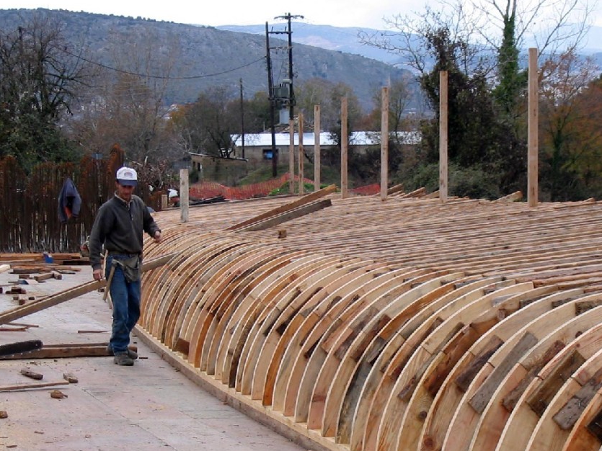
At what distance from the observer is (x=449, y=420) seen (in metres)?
5.01

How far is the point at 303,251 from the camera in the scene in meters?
9.01

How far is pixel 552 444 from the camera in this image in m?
4.18

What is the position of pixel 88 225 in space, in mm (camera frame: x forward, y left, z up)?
(20124, 4293, 7)

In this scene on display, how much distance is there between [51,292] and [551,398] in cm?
1049

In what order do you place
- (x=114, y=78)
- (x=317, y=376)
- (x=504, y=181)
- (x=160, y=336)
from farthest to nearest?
(x=114, y=78) → (x=504, y=181) → (x=160, y=336) → (x=317, y=376)

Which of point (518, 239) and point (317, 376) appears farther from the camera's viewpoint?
point (518, 239)

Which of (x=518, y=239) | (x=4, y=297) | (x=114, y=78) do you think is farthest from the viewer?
(x=114, y=78)

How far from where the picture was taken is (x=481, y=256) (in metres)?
7.34

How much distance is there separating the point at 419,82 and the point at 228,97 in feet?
161

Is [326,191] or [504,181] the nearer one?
[326,191]

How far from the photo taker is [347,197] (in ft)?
55.5

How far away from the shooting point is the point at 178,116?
213 ft

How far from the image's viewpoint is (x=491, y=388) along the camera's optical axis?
475 centimetres

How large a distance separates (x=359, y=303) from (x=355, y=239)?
9.38 ft

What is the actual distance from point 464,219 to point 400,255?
116 inches

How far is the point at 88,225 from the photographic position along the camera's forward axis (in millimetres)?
20124

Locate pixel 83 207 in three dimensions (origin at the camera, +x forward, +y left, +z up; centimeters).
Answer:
(2011, 438, 36)

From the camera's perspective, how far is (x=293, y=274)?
8176 mm

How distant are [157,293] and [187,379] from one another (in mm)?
2671

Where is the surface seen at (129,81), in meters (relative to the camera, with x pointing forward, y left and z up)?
(58.24, 10.00, 8.38)

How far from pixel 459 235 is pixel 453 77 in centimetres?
1860

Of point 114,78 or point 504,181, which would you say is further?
point 114,78
